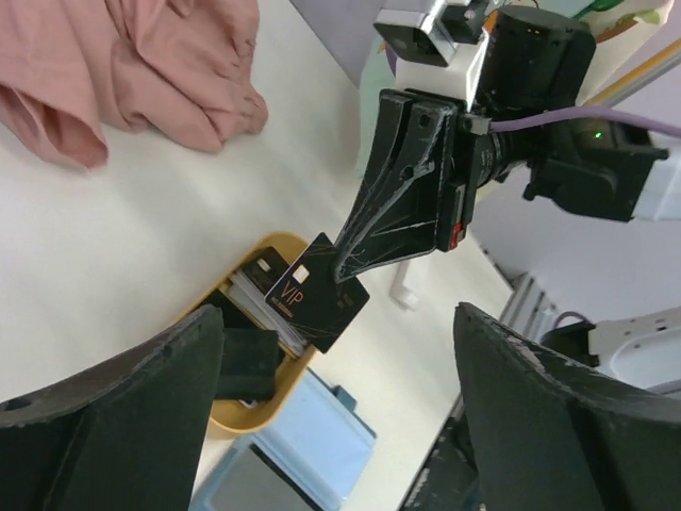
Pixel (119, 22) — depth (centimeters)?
The estimated depth of pixel (119, 22) from the camera is 40.4 cm.
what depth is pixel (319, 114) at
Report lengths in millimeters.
Looking through the camera, pixel (319, 114) is about 636 mm away.
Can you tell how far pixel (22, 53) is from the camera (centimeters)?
From the viewpoint of this photo, pixel (22, 53) is 31.8 cm away.
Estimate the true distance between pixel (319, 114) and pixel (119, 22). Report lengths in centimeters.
The 3D distance between pixel (319, 114) and pixel (119, 22) comes to 28.6 cm.
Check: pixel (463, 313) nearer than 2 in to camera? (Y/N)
N.
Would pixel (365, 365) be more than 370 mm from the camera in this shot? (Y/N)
Y.
